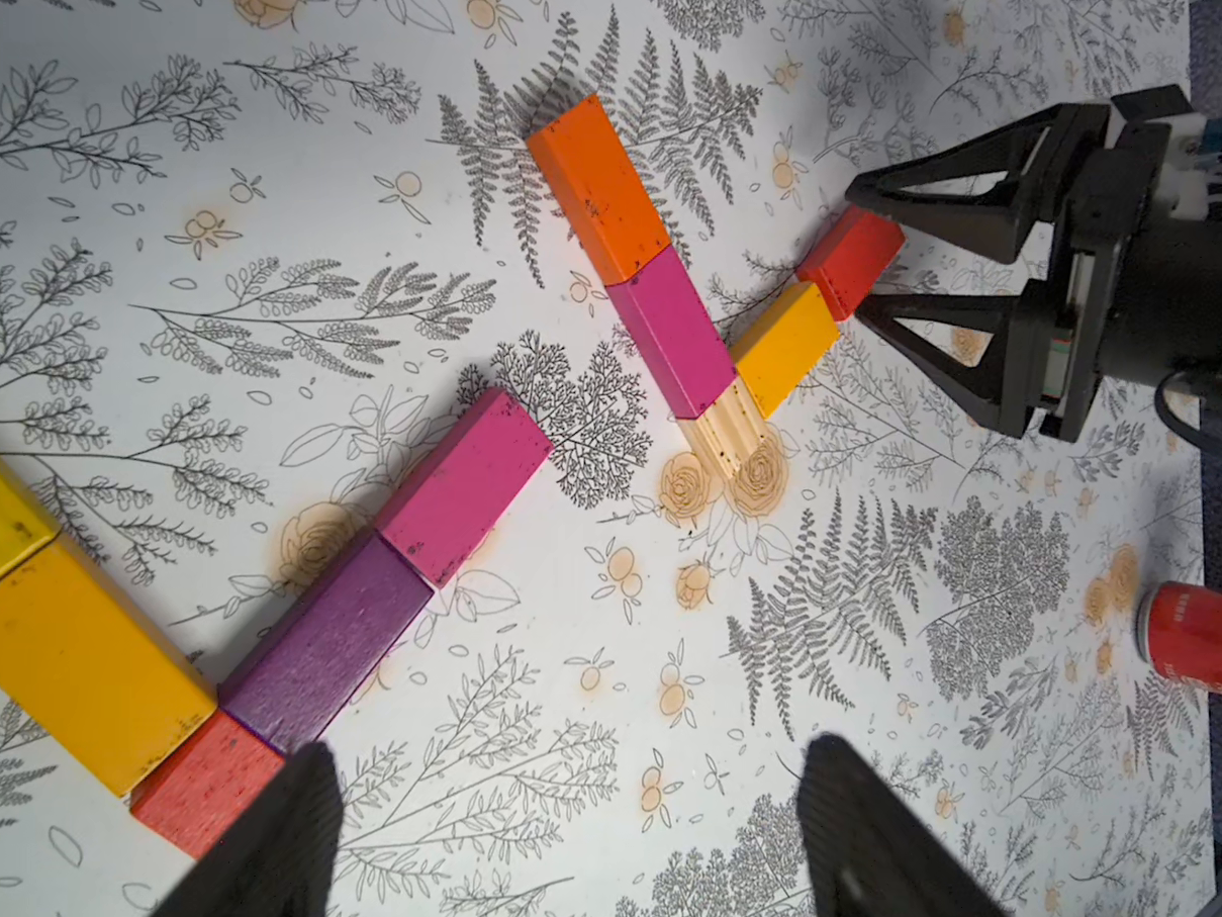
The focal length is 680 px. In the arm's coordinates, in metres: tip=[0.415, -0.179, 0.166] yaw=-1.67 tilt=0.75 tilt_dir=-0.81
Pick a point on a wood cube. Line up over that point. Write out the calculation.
Wood cube: at (729, 438)
Going straight down, the gripper lands at: (342, 591)
Gap right in the image: about 0.156 m
Gap up in the image: about 0.042 m
Image right, in the arm's axes = (cos(yaw), sin(yaw)) = (cos(-1.67), sin(-1.67)) = (-0.099, -0.995)
Image up, in the arm's axes = (-sin(yaw), cos(yaw)) = (0.995, -0.099)
Move = gap right * image right + gap up * image up = 0.156 * (-0.099, -0.995) + 0.042 * (0.995, -0.099) = (0.026, -0.159) m
Target = tip + move = (0.415, -0.179) + (0.026, -0.159) = (0.441, -0.338) m
Distance to move = sqrt(0.026^2 + (-0.159)^2) = 0.161 m
Lined up to begin with (within 0.02 m)? 0.161 >= 0.02, so no
